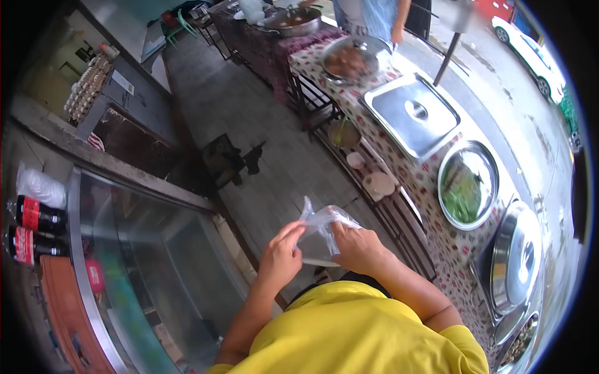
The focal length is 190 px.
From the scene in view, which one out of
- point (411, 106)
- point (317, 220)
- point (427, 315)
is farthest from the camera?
point (411, 106)

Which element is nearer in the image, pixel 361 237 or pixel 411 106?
pixel 361 237

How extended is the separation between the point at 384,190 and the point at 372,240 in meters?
0.899

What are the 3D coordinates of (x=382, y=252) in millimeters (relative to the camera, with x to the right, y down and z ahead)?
(135, 103, 276)

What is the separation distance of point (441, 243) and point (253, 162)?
138.3 cm

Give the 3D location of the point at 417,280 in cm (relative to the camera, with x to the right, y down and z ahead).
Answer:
(21.0, 16.1, 26.2)

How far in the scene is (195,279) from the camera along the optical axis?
39.84 inches

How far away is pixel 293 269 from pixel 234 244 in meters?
1.070

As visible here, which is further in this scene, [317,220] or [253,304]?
[317,220]

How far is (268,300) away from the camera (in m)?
0.288

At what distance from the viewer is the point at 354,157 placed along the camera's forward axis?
1203 millimetres

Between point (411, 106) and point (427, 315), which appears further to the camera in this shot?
point (411, 106)

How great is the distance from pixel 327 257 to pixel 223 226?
3.673ft

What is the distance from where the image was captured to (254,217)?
1337 millimetres

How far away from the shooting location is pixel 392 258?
270 millimetres

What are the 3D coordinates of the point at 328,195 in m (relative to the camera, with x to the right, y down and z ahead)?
(0.209, 0.059, 1.366)

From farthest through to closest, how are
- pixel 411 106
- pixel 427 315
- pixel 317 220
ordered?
pixel 411 106 > pixel 317 220 > pixel 427 315

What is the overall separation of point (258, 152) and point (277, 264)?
1.351 metres

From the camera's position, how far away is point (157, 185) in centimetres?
75.3

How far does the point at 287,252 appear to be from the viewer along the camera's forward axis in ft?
1.004

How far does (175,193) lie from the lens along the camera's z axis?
34.44 inches

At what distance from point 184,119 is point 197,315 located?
1.875m

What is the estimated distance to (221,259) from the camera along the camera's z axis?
1056 mm
